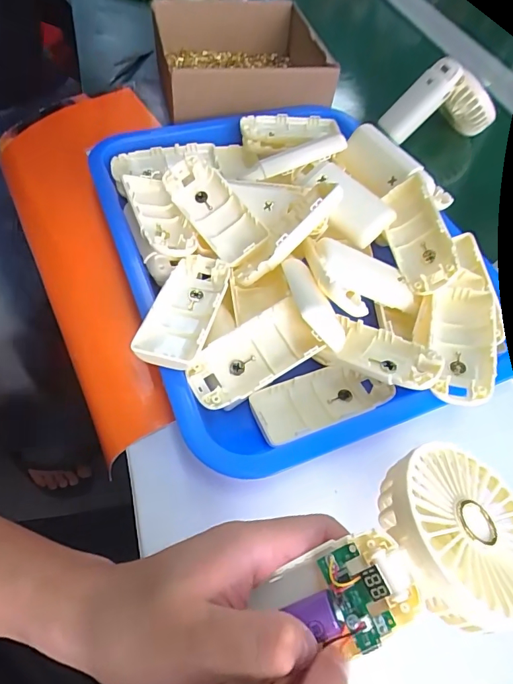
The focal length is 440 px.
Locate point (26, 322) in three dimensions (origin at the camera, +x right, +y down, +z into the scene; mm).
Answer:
(-332, -28, 639)

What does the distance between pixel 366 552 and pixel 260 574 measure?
0.163 ft

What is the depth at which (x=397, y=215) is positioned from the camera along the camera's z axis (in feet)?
1.288

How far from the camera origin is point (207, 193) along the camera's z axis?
1.268 ft

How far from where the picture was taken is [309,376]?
33.9 centimetres

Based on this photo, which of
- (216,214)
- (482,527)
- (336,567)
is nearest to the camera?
(336,567)

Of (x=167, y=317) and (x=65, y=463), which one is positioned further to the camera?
(x=65, y=463)

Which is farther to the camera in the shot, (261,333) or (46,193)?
(46,193)

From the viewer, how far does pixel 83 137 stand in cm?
52.3

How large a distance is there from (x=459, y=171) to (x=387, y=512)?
561 millimetres

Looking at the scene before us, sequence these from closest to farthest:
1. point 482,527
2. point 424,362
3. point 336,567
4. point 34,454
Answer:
point 336,567, point 482,527, point 424,362, point 34,454

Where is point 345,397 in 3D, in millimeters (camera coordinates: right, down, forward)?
(68, 42, 340)

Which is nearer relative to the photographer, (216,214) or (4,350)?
(216,214)

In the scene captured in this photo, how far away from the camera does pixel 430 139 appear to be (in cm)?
61.5

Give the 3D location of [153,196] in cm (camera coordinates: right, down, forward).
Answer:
(-9.8, -13.7, 41.7)

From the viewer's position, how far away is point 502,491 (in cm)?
24.8

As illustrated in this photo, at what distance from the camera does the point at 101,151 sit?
442 mm

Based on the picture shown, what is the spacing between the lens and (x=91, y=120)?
53.6cm

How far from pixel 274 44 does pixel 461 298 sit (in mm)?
484

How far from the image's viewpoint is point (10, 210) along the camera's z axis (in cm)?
69.1

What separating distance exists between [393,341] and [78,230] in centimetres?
30.8

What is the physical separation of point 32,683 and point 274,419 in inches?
9.89
